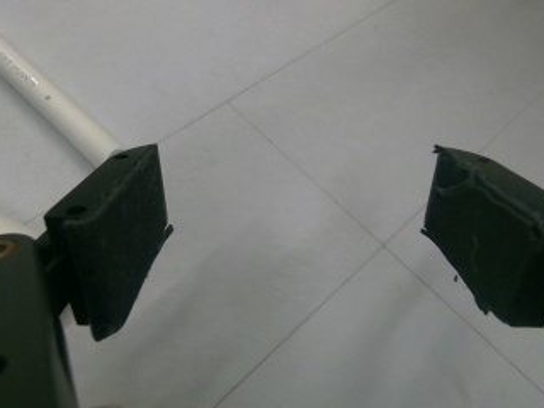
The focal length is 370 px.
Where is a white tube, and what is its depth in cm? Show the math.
Location: (75, 124)
Edges: (15, 89), (35, 68)
Apparent size = √((35 - 15)² + (89 - 68)²) = 29 px
Actual size ≈ 1.2 cm
Distance from the camera = focal length × actual size / apparent size = 370 × 1.2 / 29 = 15.3 cm
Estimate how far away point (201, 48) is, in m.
0.18
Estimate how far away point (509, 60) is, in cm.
18.6
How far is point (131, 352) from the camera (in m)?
0.12
